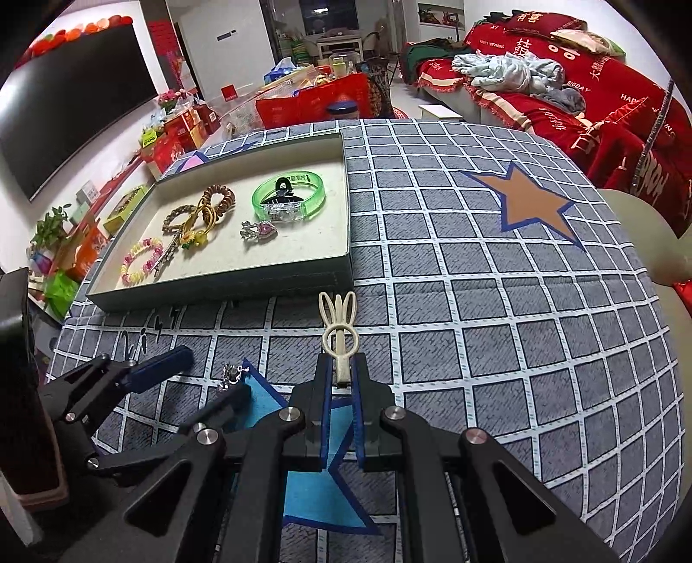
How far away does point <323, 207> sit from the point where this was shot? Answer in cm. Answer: 24.4 cm
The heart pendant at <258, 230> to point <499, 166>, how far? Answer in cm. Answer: 29.9 cm
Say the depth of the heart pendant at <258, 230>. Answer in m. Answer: 0.225 m
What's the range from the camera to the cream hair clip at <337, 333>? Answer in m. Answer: 0.136 m
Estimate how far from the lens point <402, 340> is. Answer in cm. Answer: 16.3 cm
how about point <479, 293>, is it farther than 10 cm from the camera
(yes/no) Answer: yes
